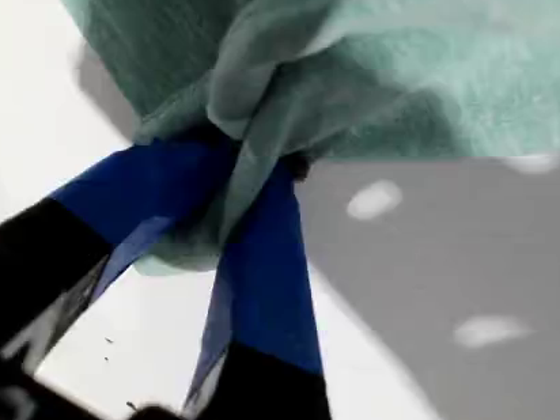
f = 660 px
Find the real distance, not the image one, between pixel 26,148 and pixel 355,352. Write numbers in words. Ten centimetres.
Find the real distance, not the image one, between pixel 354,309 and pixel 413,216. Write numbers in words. Three centimetres.
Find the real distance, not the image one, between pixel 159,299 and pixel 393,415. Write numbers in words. Seven centimetres.
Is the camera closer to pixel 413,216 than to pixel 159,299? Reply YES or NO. YES.
